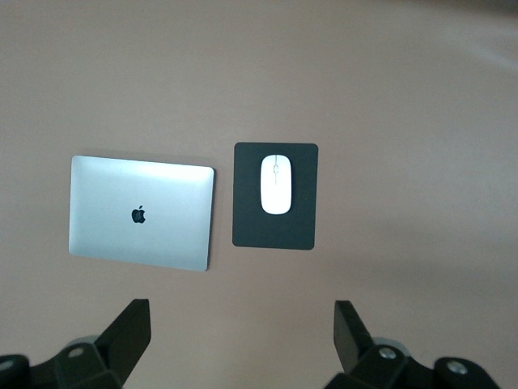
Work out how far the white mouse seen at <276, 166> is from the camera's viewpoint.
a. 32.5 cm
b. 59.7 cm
b. 59.7 cm
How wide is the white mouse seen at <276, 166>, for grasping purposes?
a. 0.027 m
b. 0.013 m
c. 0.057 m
c. 0.057 m
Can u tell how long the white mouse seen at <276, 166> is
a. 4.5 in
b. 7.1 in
a. 4.5 in
